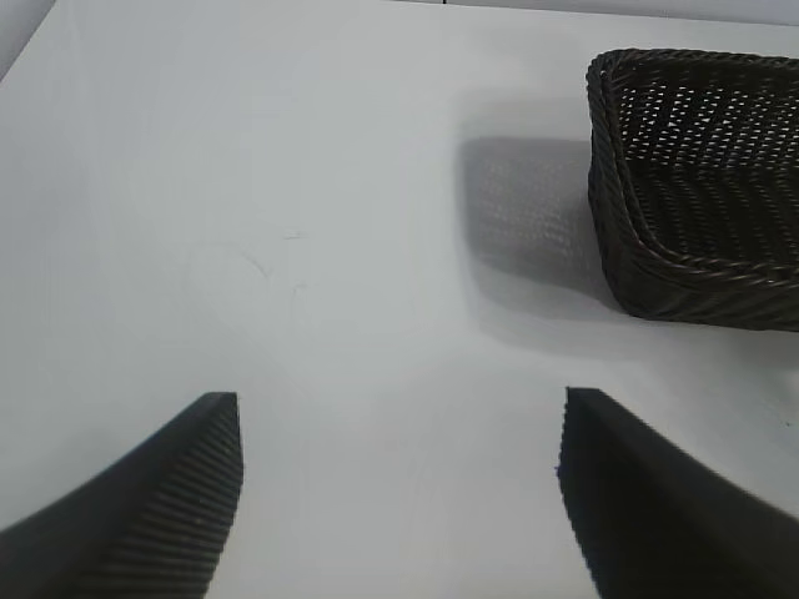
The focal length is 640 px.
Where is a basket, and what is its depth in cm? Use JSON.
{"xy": [694, 174], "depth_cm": 52.0}
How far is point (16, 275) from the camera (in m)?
0.42
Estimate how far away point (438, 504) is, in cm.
35.1
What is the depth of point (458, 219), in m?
0.48
